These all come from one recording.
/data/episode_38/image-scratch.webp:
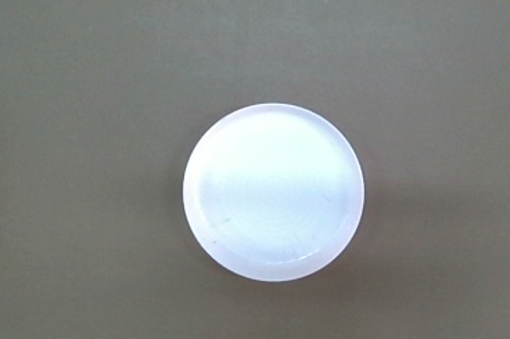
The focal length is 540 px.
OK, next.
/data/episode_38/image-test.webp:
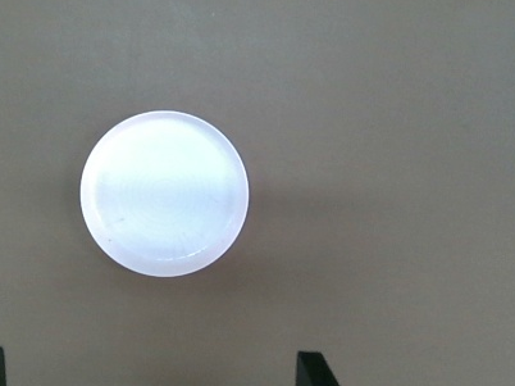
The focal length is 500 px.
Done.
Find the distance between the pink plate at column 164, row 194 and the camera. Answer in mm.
552
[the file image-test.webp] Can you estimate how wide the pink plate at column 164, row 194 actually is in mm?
185
